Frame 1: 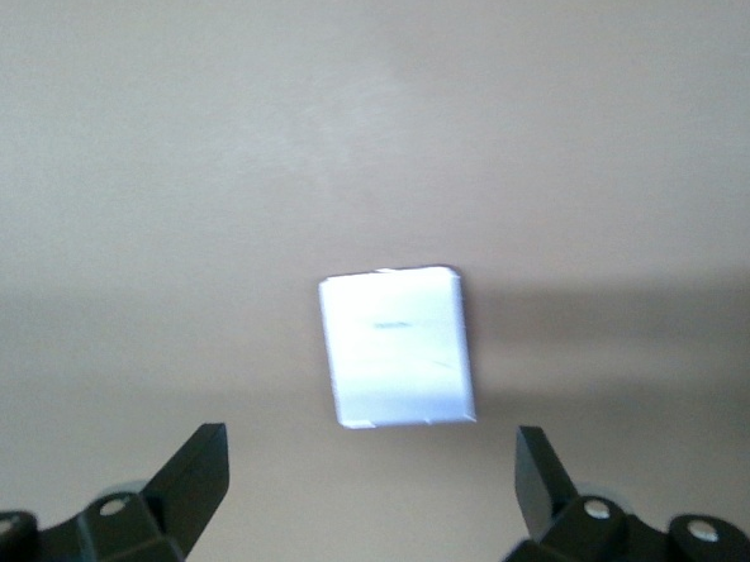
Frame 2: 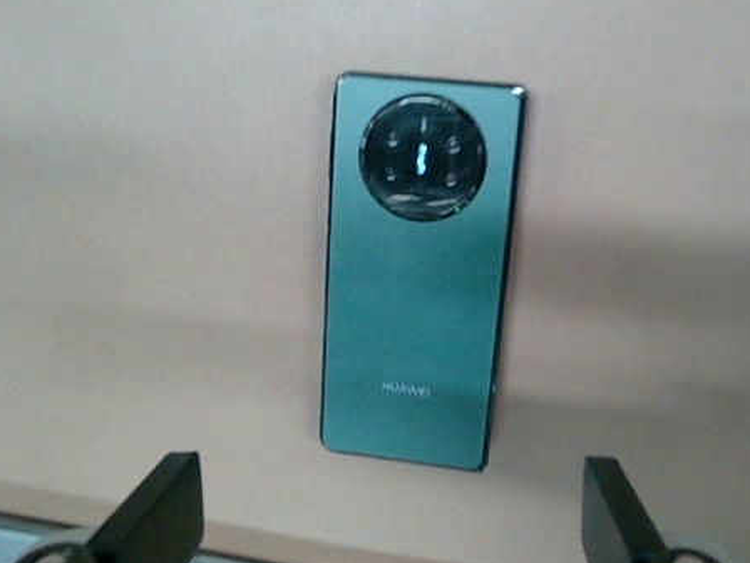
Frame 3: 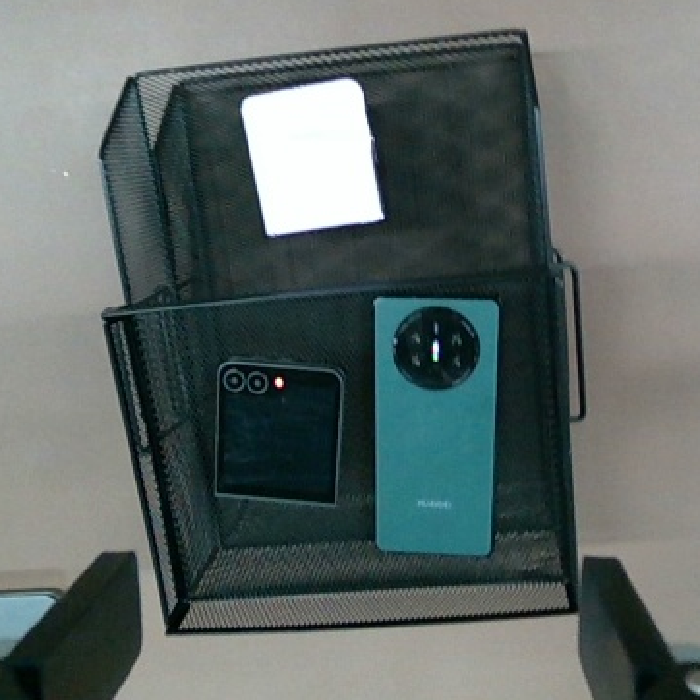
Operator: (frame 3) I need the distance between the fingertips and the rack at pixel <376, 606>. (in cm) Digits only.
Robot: 30.6
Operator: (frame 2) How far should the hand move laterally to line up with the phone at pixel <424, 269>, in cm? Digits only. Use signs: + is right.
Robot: +0.5
